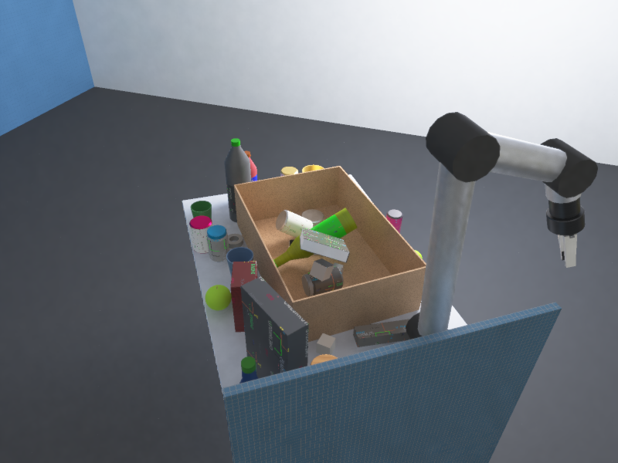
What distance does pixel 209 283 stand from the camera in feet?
4.96

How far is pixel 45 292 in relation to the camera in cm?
245.3

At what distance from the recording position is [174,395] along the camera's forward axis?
6.536 ft

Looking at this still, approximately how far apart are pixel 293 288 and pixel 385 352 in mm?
593

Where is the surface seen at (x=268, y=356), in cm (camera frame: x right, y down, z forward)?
(-9.4, 29.0, 111.4)

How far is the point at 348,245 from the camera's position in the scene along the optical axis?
167.1cm

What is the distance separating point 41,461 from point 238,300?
1134 millimetres

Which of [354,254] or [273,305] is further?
[354,254]

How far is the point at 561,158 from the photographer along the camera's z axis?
99.8 cm

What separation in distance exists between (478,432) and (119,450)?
1300mm

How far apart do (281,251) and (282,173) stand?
1.129ft

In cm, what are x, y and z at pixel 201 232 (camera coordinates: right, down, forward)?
(-35.0, 0.4, 157.0)

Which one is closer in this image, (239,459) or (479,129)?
(479,129)

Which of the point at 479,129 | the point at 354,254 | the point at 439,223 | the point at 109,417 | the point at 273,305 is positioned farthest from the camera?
the point at 109,417

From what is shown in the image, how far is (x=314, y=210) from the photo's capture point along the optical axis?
1.78m

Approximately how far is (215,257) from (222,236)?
8.5 centimetres

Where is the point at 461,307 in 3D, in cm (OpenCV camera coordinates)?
(76.6, 38.2, 242.4)

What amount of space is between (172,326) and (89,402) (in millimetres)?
479

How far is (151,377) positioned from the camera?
6.756 feet

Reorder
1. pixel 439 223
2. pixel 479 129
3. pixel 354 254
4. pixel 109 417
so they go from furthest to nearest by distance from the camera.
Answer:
pixel 109 417
pixel 354 254
pixel 439 223
pixel 479 129

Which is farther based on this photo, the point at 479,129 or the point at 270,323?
the point at 270,323

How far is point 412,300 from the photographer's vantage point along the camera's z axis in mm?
1400

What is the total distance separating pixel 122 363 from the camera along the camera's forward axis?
6.945ft
